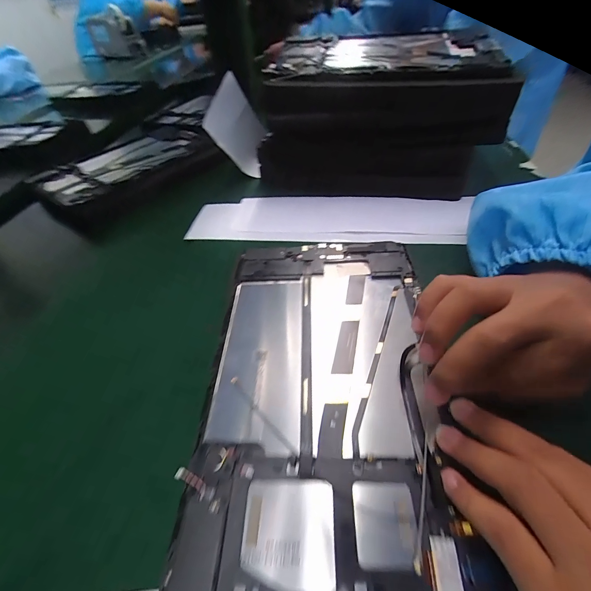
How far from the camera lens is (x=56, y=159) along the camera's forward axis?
611mm

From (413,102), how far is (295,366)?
0.282 m

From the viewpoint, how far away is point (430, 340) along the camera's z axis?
0.543 ft

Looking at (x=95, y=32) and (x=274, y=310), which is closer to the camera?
(x=274, y=310)

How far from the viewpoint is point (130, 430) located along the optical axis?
0.562m

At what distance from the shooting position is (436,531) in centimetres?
14.3

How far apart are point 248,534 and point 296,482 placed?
31mm

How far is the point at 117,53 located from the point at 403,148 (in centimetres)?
149.0

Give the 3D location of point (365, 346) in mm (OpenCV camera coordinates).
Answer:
(48, 34, 215)

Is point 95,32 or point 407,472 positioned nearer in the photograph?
point 407,472

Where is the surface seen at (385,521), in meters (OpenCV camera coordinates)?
(0.042, 0.104, 0.147)

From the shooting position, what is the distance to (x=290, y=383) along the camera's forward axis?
19.7 cm

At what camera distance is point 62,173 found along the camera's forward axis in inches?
18.13

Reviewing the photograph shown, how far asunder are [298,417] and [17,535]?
547 millimetres

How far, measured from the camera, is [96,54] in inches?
52.96

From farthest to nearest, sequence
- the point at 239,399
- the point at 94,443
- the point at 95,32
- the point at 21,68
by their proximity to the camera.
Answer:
the point at 95,32
the point at 21,68
the point at 94,443
the point at 239,399

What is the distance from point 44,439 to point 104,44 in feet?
4.870

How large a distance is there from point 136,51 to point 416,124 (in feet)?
4.730

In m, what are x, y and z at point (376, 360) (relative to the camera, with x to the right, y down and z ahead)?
(0.053, 0.042, 0.207)

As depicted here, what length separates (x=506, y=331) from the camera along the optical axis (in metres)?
0.144

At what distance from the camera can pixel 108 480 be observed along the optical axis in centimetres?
52.4

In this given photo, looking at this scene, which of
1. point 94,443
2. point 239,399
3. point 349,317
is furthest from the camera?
point 94,443

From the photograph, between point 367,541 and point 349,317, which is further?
point 349,317
